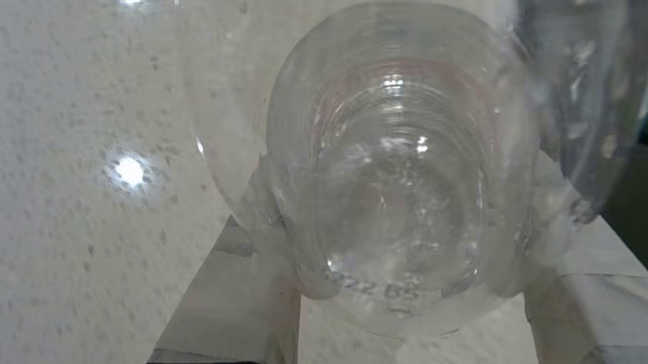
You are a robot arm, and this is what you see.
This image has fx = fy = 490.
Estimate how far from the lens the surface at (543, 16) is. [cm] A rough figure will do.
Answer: The camera sees the surface at (543, 16) at a depth of 24 cm.
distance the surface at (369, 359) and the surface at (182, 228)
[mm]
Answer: Between the surface at (369, 359) and the surface at (182, 228), the distance is 106 mm.
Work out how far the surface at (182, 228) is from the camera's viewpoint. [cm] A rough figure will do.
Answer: From where the picture was taken, the surface at (182, 228) is about 24 cm away.
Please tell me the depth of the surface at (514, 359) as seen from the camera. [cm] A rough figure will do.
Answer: In this image, the depth of the surface at (514, 359) is roughly 21 cm.
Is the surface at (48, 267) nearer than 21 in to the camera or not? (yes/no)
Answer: yes
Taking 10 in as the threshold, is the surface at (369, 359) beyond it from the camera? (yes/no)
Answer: no
